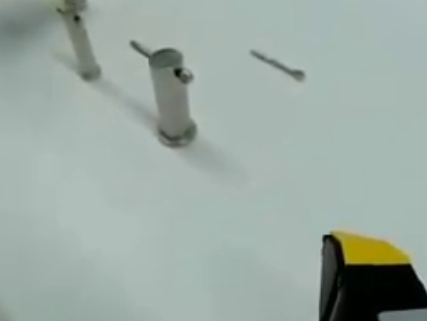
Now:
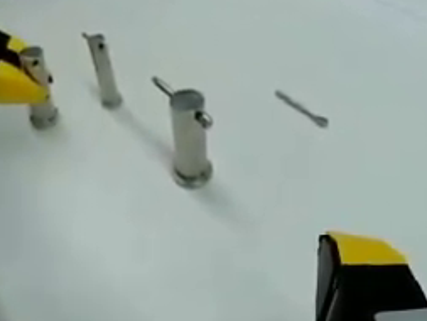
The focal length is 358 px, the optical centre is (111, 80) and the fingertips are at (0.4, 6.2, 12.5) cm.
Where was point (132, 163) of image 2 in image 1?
[114, 129]
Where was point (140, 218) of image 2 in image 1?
[130, 181]
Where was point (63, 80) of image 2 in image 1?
[41, 57]
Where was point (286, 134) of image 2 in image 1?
[263, 89]
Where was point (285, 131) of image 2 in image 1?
[262, 86]
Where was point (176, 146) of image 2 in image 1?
[158, 108]
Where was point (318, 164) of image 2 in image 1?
[297, 118]
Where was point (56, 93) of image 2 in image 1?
[35, 71]
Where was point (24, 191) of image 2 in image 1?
[12, 166]
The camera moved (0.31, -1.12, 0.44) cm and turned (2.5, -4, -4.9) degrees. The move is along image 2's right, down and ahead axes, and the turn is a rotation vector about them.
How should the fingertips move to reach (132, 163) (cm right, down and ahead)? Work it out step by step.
In image 1: (114, 129)
Lens distortion: too large to triangulate
Depth by eye ~ 24.6 cm
Right of the camera = (x - centre x) * depth / focal length = (132 - 111) * 24.6 / 358 = 1.4 cm
Down from the camera = (y - centre y) * depth / focal length = (163 - 80) * 24.6 / 358 = 5.7 cm
Offset = (right, down, depth) - fingertips = (1.4, 5.7, 24.6) - (0.4, 6.2, 12.5) = (1.0, -0.5, 12.1) cm
Between the fingers? no
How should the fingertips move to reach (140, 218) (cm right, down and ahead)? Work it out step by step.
In image 1: (130, 181)
Lens distortion: too large to triangulate
Depth by eye ~ 20.7 cm
Right of the camera ~ 1.8 cm
Down from the camera ~ 8.4 cm
Offset = (right, down, depth) - fingertips = (1.8, 8.4, 20.7) - (0.4, 6.2, 12.5) = (1.4, 2.2, 8.2) cm
Between the fingers? no
